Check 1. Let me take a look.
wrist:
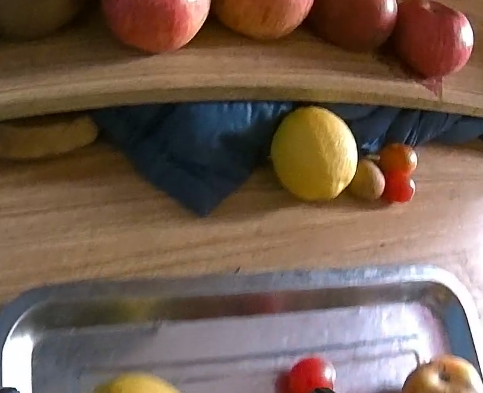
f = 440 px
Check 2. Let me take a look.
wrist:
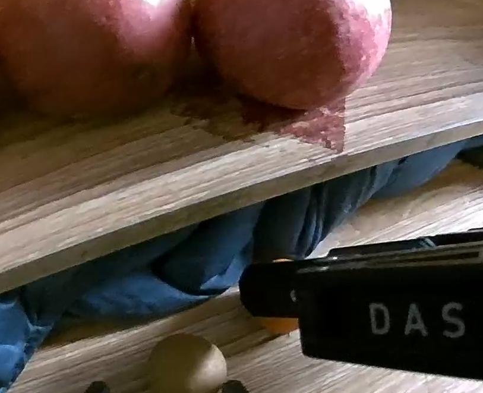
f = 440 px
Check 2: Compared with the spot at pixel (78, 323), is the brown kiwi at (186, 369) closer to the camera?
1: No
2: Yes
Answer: 2: Yes
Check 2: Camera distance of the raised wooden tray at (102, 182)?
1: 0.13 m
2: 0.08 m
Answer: 1: 0.13 m
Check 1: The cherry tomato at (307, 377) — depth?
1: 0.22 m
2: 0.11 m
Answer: 1: 0.22 m
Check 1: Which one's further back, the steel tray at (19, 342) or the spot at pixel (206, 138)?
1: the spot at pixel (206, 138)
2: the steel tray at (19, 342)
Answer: 1: the spot at pixel (206, 138)
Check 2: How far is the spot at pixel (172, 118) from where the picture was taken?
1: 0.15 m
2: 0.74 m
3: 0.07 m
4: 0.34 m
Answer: 1: 0.15 m
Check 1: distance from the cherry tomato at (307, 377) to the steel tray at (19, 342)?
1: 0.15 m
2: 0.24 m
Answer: 1: 0.15 m
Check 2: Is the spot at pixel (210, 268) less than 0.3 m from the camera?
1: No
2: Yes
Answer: 2: Yes
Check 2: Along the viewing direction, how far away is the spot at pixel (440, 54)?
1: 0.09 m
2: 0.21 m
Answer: 2: 0.21 m
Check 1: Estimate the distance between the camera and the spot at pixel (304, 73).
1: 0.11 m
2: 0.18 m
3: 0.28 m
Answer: 3: 0.28 m
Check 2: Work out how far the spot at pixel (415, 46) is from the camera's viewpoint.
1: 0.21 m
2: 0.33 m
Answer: 1: 0.21 m
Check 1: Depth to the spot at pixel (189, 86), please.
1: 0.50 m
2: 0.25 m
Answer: 2: 0.25 m
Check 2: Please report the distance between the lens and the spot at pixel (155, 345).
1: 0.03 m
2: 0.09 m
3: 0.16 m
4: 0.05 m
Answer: 3: 0.16 m
